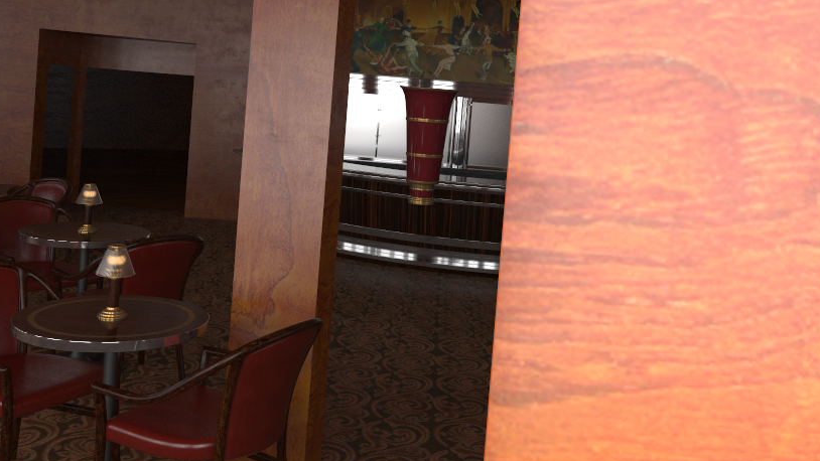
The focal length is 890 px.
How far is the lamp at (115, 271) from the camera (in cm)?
310.7
